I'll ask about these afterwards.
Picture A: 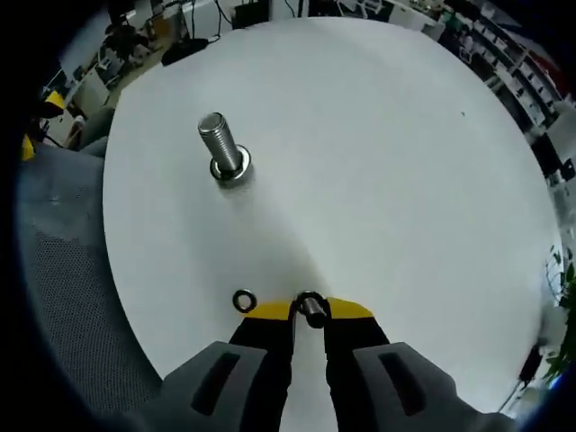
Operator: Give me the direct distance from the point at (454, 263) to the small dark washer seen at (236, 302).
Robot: 8.4 inches
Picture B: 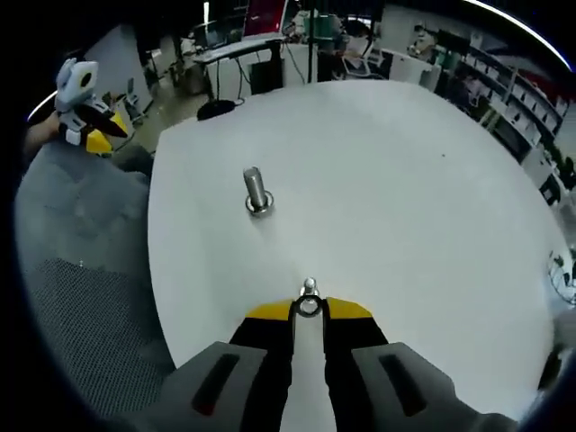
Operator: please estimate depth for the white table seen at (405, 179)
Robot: 11.1 inches
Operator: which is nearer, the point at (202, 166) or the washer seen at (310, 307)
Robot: the washer seen at (310, 307)
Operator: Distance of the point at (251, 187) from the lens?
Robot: 8.1 inches
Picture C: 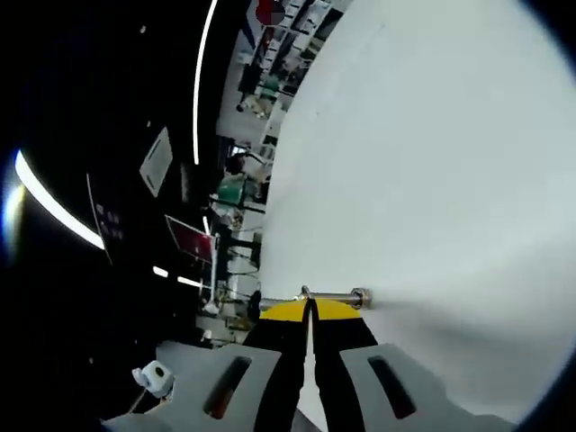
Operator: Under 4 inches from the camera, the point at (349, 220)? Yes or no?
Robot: no
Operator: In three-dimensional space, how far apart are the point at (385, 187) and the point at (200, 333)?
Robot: 210.7 inches
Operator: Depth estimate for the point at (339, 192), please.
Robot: 10.2 inches
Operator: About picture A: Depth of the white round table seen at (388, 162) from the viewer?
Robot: 6.9 inches
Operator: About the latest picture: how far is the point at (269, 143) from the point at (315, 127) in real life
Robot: 146.4 inches
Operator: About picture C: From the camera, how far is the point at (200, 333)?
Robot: 144.1 inches
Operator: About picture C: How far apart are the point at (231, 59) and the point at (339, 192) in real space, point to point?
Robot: 230.4 inches
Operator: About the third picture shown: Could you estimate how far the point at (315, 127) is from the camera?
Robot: 16.6 inches
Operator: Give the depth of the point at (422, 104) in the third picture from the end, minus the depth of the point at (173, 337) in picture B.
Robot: 2.5 inches
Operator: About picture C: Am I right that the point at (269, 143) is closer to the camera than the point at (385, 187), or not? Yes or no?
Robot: no
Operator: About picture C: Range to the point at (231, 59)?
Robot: 145.2 inches
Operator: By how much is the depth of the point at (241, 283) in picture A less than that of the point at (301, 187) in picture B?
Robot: 5.3 inches
